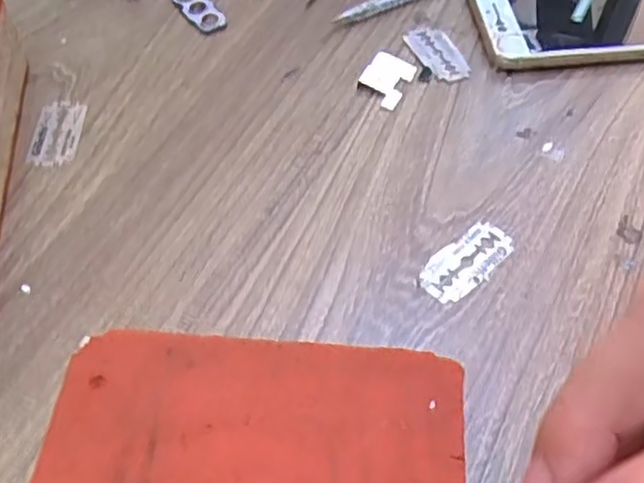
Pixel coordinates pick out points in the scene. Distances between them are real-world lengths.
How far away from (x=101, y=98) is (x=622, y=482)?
0.281 meters

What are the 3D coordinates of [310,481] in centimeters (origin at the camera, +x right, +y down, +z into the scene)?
(-0.3, 6.2, 17.7)

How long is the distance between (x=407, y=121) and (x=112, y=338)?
0.565 feet

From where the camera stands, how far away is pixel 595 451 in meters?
0.146

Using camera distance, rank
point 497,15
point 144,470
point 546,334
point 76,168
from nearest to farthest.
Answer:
1. point 144,470
2. point 546,334
3. point 76,168
4. point 497,15

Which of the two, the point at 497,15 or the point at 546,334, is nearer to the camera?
the point at 546,334

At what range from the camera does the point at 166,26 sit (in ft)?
1.204

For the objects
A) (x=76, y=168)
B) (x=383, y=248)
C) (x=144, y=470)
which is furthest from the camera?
(x=76, y=168)

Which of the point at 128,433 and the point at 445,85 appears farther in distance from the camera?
the point at 445,85

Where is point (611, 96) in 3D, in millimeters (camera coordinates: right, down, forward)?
(136, -68, 320)

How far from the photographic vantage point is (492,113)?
31.7cm

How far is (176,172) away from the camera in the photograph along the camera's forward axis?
30.2 cm

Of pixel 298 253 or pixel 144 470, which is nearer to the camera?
pixel 144 470

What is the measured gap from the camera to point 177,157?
0.306 meters

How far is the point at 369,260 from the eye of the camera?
0.886 feet

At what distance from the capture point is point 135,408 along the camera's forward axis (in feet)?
0.621

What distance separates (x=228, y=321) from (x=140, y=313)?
33 millimetres

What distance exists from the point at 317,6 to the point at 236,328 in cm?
20.0

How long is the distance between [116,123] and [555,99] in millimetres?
207

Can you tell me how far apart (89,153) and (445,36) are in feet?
0.611

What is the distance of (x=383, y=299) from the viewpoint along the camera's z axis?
25.9cm

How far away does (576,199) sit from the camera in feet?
0.941

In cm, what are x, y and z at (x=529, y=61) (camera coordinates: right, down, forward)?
(10.1, -8.7, 33.1)
